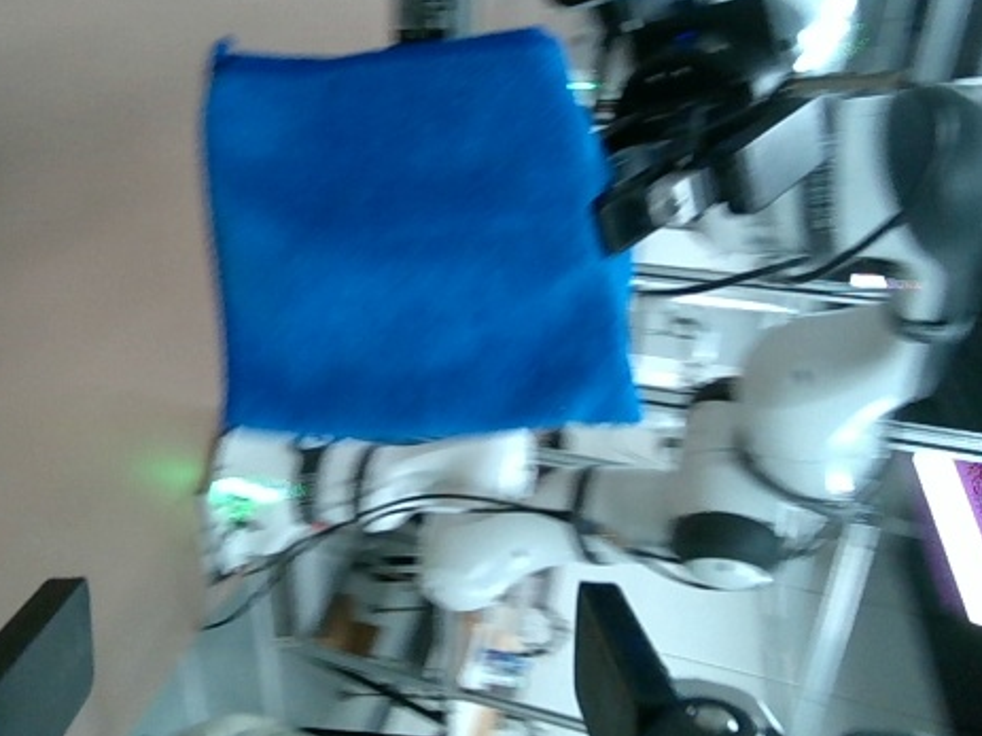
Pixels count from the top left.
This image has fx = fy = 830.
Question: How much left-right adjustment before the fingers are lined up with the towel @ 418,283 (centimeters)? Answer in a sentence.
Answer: The off-center distance of the towel @ 418,283 from the gripper centerline is 2.5 centimeters to the right.

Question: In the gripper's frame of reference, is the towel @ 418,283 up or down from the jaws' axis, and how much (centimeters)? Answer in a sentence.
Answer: In the end effector frame, the vertical misalignment between the approach axis and the towel @ 418,283 is 6.0 centimeters up.

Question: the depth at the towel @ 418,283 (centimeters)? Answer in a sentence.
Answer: The towel @ 418,283 sits 37.6 centimeters from the camera.

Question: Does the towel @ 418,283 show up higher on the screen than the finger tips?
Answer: Yes.

